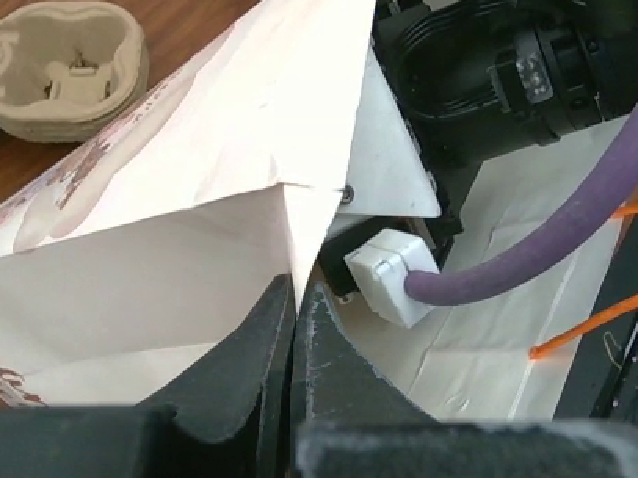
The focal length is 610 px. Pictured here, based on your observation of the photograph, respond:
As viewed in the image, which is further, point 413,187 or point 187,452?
point 413,187

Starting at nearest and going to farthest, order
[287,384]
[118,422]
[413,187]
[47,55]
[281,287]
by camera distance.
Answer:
[118,422] → [287,384] → [281,287] → [413,187] → [47,55]

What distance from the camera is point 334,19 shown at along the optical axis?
5.78 inches

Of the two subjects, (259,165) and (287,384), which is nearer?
(287,384)

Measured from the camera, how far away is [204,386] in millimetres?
87

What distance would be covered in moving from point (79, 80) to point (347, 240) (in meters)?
0.37

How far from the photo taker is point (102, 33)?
1.458ft

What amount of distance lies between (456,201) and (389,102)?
0.263 feet

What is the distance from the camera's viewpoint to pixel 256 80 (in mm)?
160

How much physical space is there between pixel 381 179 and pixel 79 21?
36.7 cm

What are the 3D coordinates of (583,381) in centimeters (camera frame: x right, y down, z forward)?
(17.5, 9.4, 40.5)

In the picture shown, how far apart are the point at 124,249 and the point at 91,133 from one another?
0.26 m

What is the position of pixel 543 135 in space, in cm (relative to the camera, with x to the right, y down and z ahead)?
(7.9, -3.6, 21.0)

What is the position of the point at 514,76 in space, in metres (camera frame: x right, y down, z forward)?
(0.064, -0.053, 0.194)

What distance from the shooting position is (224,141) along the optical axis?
0.517 feet

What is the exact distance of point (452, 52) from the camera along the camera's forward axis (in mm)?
207

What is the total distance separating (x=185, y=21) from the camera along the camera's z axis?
20.39 inches

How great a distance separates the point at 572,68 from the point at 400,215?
8.4 centimetres

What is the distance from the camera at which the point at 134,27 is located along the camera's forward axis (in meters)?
0.43

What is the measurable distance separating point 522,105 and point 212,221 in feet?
0.37

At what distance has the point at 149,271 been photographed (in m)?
0.18

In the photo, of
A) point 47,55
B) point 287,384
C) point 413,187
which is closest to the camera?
point 287,384

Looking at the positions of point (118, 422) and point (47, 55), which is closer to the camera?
point (118, 422)
